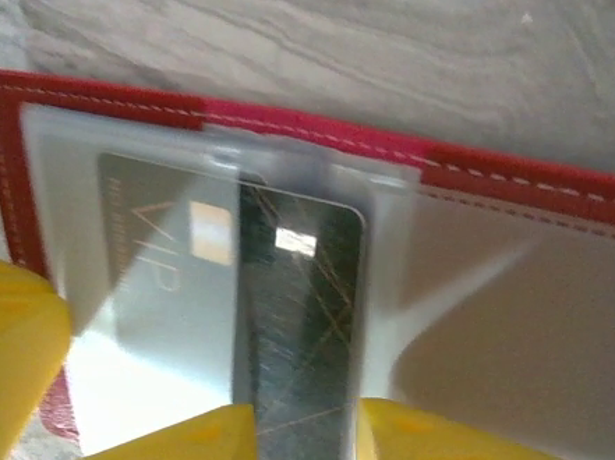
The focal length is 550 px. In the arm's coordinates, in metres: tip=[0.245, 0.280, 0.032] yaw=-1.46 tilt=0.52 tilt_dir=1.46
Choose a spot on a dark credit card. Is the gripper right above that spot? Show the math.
Dark credit card: at (299, 305)
Where the gripper would land: (336, 389)
Error right in the image ≈ -0.007 m
Error up in the image ≈ 0.017 m
Image right, in the arm's axes = (cos(yaw), sin(yaw)) = (cos(-1.46), sin(-1.46)) = (0.111, -0.994)
Image up, in the arm's axes = (-sin(yaw), cos(yaw)) = (0.994, 0.111)
Move = error right × image right + error up × image up = -0.007 × (0.111, -0.994) + 0.017 × (0.994, 0.111) = (0.016, 0.009) m
New position = tip + move = (0.245, 0.280) + (0.016, 0.009) = (0.261, 0.289) m
Distance to move = √(0.016² + 0.009²) = 0.018 m
Lined up (within 0.02 m)? 0.018 < 0.02, so yes
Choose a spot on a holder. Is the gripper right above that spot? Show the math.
Holder: at (550, 179)
Where the gripper would land: (336, 389)
Error right in the image ≈ 0.032 m
Error up in the image ≈ 0.044 m
Image right, in the arm's axes = (cos(yaw), sin(yaw)) = (cos(-1.46), sin(-1.46)) = (0.111, -0.994)
Image up, in the arm's axes = (-sin(yaw), cos(yaw)) = (0.994, 0.111)
Move = error right × image right + error up × image up = 0.032 × (0.111, -0.994) + 0.044 × (0.994, 0.111) = (0.047, -0.027) m
New position = tip + move = (0.245, 0.280) + (0.047, -0.027) = (0.292, 0.253) m
Distance to move = √(0.047² + (-0.027)²) = 0.054 m
Lined up (within 0.02 m)? 0.054 ≥ 0.02, so no
